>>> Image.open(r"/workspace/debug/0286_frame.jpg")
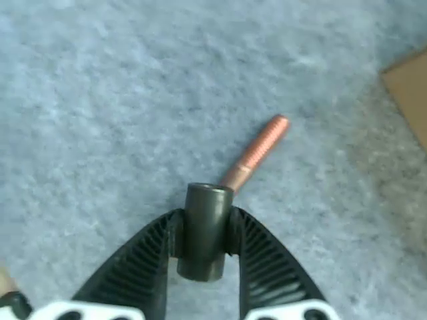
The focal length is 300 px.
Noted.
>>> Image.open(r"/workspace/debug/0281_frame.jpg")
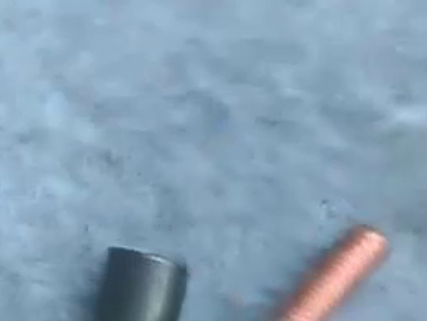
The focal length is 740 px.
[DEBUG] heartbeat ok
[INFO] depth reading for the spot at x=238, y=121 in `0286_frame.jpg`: 14 cm
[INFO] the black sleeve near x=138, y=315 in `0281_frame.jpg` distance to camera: 14 cm
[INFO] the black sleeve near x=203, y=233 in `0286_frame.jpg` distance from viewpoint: 12 cm
